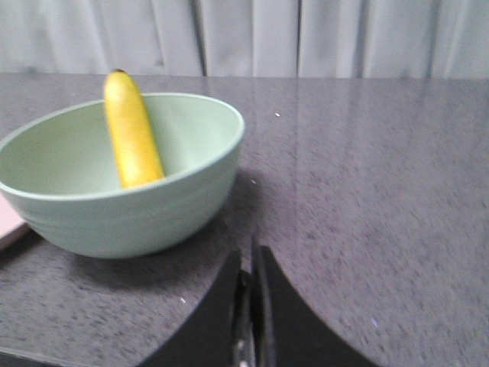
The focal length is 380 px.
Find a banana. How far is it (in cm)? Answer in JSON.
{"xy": [138, 162], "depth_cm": 34.2}
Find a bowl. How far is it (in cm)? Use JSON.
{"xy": [59, 179], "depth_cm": 35.5}
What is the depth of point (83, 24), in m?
0.805
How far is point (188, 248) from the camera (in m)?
0.325
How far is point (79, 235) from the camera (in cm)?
25.1
